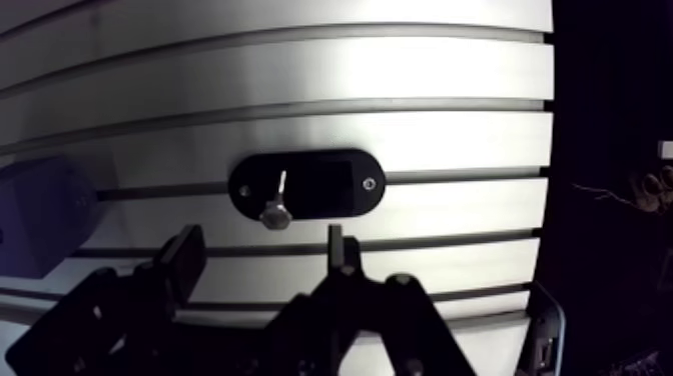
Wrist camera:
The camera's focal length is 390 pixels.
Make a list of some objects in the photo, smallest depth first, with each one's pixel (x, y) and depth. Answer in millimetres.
silver metal key: [275, 216]; 210 mm
black oval plate: [348, 182]; 242 mm

